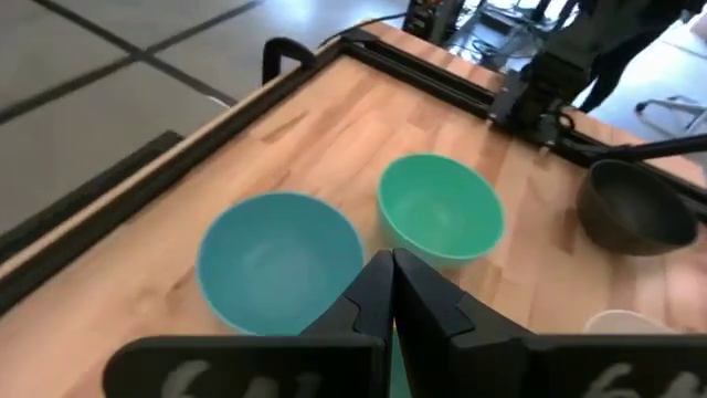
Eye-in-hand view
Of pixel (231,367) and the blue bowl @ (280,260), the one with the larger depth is the blue bowl @ (280,260).
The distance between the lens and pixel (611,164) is 53.5cm.
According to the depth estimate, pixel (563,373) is 3.5cm from the camera.
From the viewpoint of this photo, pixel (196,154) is 45.9cm away.
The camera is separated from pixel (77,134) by 151.7cm.
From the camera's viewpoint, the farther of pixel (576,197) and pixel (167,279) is pixel (576,197).
